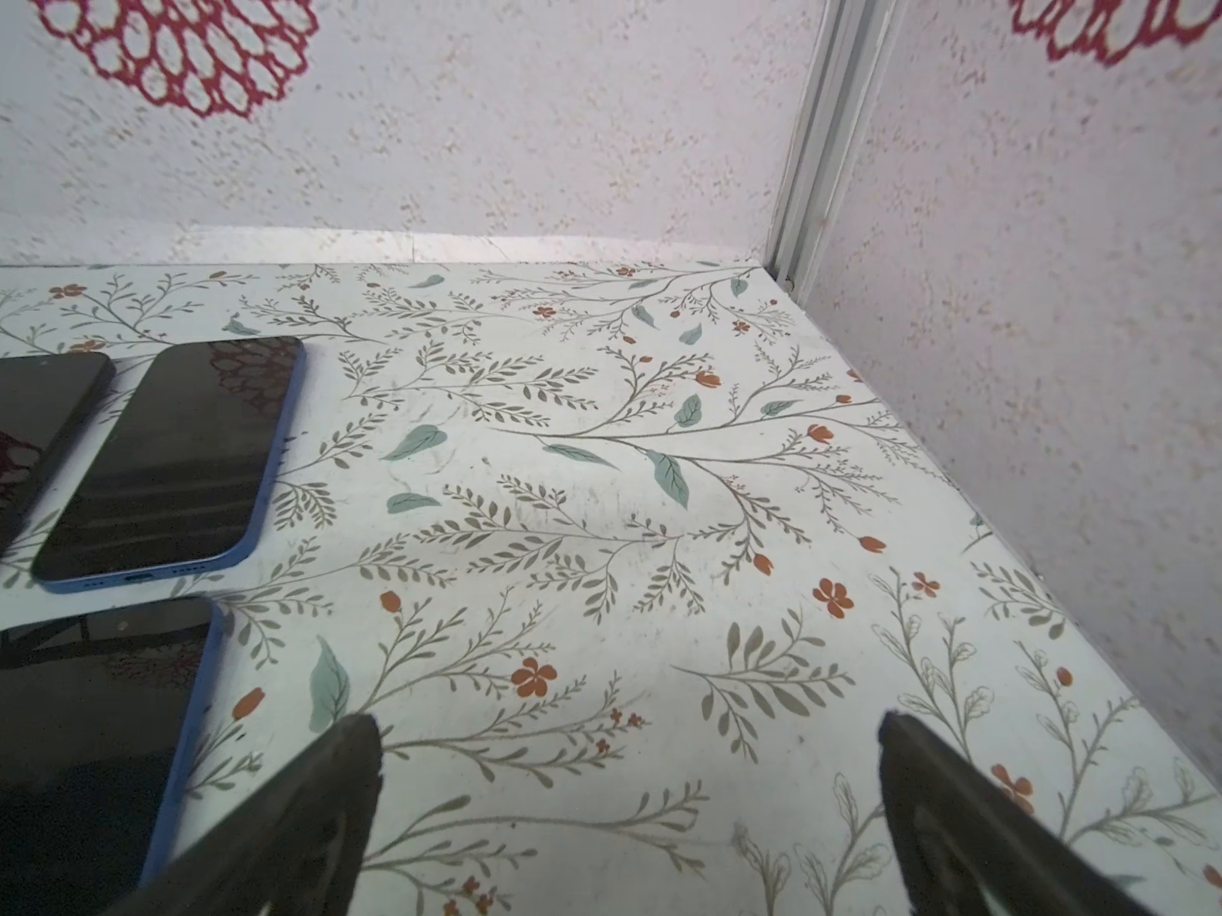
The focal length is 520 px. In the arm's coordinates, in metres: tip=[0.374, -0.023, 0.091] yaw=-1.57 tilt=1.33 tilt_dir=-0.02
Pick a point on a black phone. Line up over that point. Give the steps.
Black phone: pixel (43, 766)
Going straight down, the gripper lands at: (606, 870)
Offset right in the picture ≈ -0.164 m
Offset up in the picture ≈ 0.020 m
Picture right, in the arm's axes = (cos(yaw), sin(yaw)) = (cos(-1.57), sin(-1.57)) = (0.001, -1.000)
Picture up, in the arm's axes = (-sin(yaw), cos(yaw)) = (1.000, 0.001)
Move = offset right × picture right + offset up × picture up = -0.164 × (0.001, -1.000) + 0.020 × (1.000, 0.001) = (0.020, 0.164) m
Goal = tip + move = (0.374, -0.023) + (0.020, 0.164) = (0.394, 0.141) m
Distance to move = √(0.020² + 0.164²) = 0.165 m
Already lined up (within 0.02 m)? 0.165 ≥ 0.02, so no
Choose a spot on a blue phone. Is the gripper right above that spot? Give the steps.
Blue phone: pixel (166, 512)
Going straight down, the gripper lands at: (606, 870)
Offset right in the picture ≈ -0.182 m
Offset up in the picture ≈ 0.107 m
Picture right, in the arm's axes = (cos(yaw), sin(yaw)) = (cos(-1.57), sin(-1.57)) = (0.001, -1.000)
Picture up, in the arm's axes = (-sin(yaw), cos(yaw)) = (1.000, 0.001)
Move = offset right × picture right + offset up × picture up = -0.182 × (0.001, -1.000) + 0.107 × (1.000, 0.001) = (0.107, 0.182) m
Goal = tip + move = (0.374, -0.023) + (0.107, 0.182) = (0.481, 0.159) m
Distance to move = √(0.107² + 0.182²) = 0.211 m
Lined up (within 0.02 m)? 0.211 ≥ 0.02, so no
